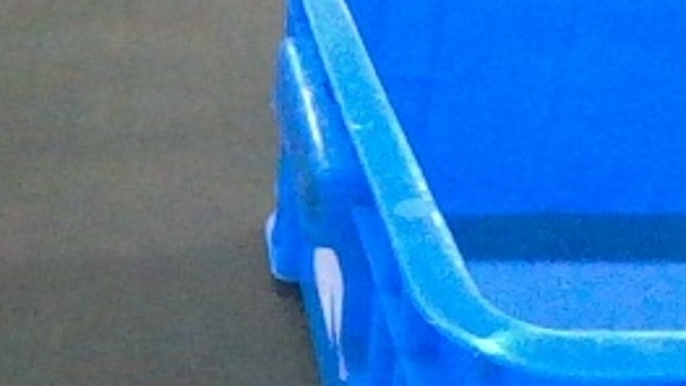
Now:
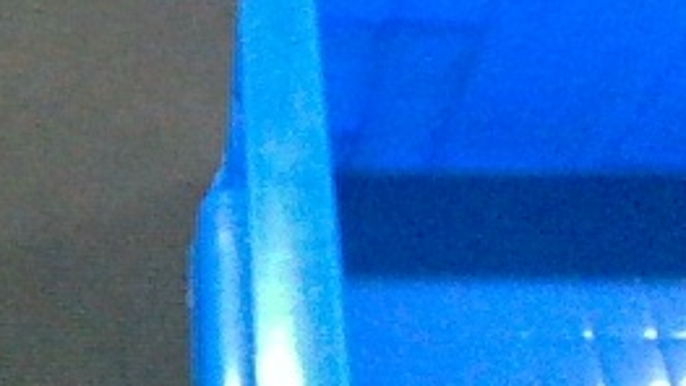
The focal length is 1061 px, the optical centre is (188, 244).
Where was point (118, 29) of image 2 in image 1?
[194, 165]
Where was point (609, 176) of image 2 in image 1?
[534, 213]
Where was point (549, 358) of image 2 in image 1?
[506, 298]
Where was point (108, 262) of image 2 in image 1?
[198, 263]
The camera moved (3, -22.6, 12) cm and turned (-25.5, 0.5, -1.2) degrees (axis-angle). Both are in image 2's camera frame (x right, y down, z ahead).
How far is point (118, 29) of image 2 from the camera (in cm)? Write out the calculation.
In image 1: (194, 165)
Lens distortion: small
Without the rotation = (194, 165) rotated by (25.5, -0.5, 1.2) degrees = (192, -362)
Parallax in y = -362 - 29 = -391 px
Pixels from centre = -362 - 244 = -606 px
Depth = (focal length * move down - pixels from centre * move ahead) / parallax = (1061 * (-22.6) - (-606) * 12) / (-391) = (-23978.6 - (-7272)) / (-391) = -16706.6 / (-391) = 42.7 cm
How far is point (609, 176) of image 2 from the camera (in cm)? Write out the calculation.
In image 1: (534, 213)
Lens distortion: small
Without the rotation = (534, 213) rotated by (25.5, -0.5, 1.2) degrees = (571, -291)
Parallax in y = -291 - 176 = -467 px
Pixels from centre = -291 - 244 = -535 px
Depth = (focal length * move down - pixels from centre * move ahead) / parallax = (1061 * (-22.6) - (-535) * 12) / (-467) = (-23978.6 - (-6420)) / (-467) = -17558.6 / (-467) = 37.6 cm
